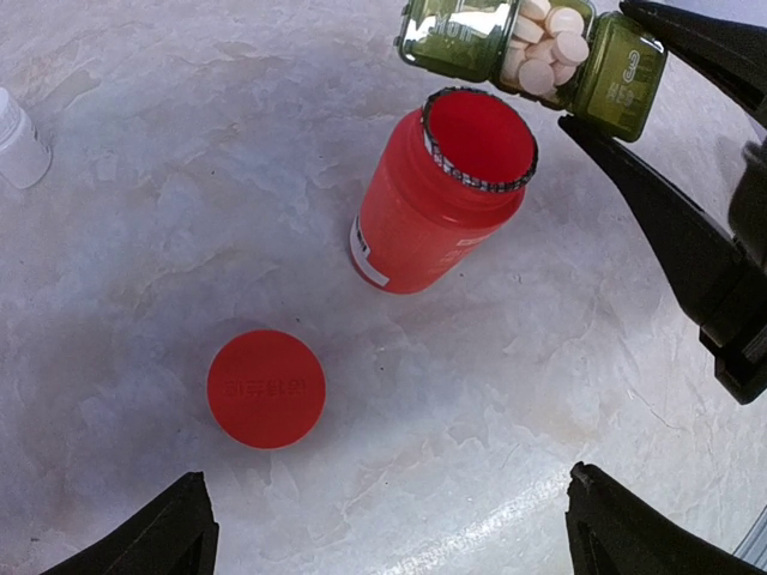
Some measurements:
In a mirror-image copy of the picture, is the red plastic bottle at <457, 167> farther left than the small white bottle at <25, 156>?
yes
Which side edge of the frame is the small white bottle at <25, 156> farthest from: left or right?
right
